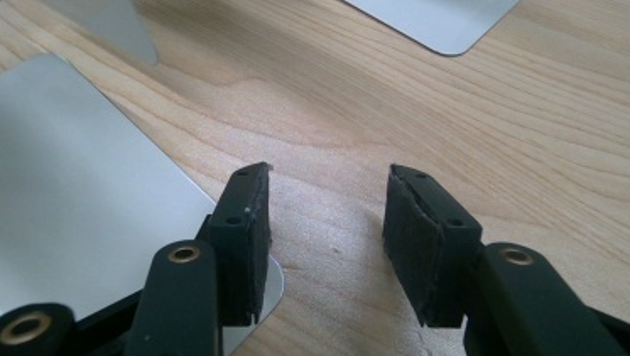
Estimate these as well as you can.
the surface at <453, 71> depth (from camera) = 149 millimetres
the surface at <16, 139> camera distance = 122 millimetres
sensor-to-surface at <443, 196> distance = 79 millimetres
